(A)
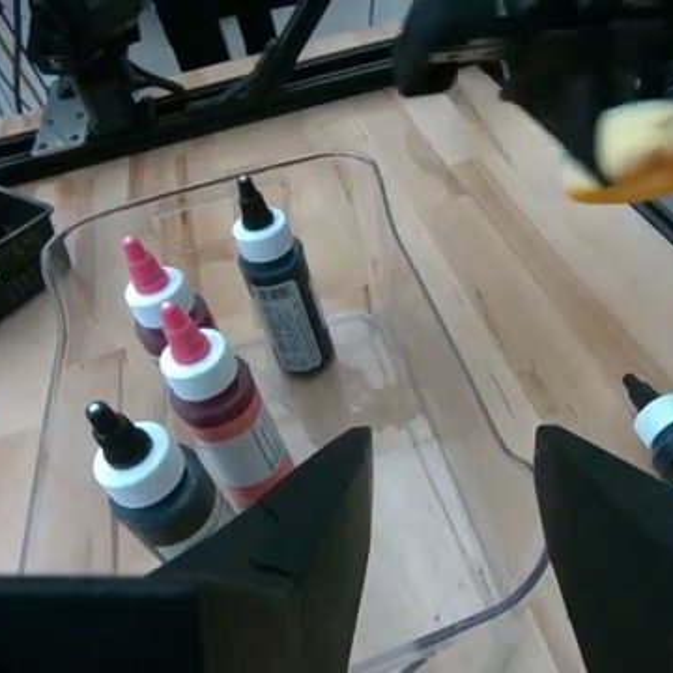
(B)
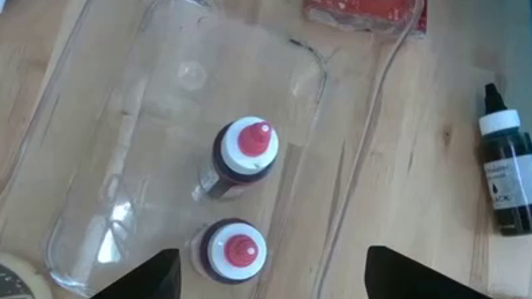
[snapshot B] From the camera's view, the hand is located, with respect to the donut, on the right.
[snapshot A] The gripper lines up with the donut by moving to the right.
